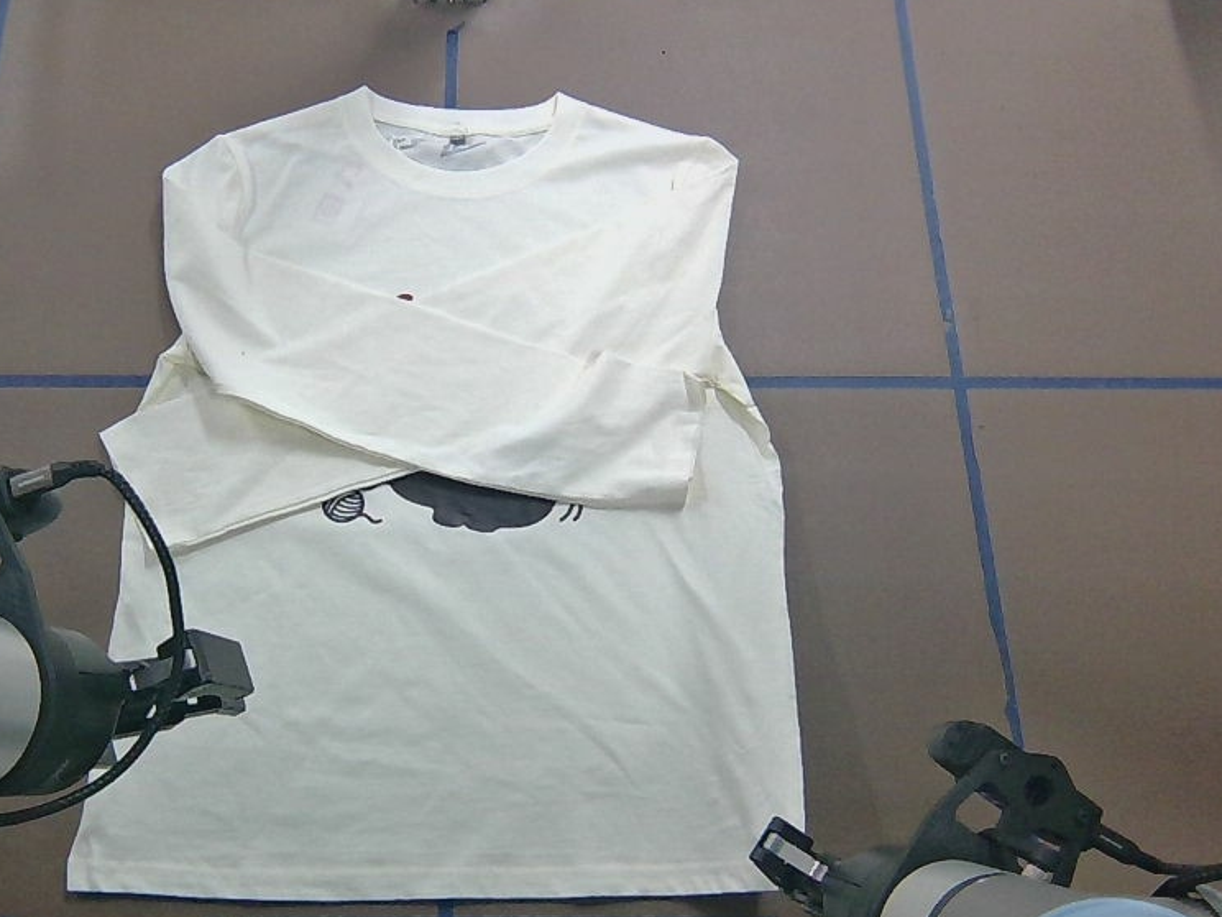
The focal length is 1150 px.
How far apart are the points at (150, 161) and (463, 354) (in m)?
0.326
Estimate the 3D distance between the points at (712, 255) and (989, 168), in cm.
26.4
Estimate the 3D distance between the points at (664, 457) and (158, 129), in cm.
51.7
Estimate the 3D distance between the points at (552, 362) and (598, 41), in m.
0.332
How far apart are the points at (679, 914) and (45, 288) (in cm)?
68.0
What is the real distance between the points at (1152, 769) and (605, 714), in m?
0.381
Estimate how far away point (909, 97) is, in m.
0.999
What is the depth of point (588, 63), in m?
1.016
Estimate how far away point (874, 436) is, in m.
0.887
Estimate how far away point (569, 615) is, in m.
0.832
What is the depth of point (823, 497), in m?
0.864
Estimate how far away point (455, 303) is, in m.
0.923
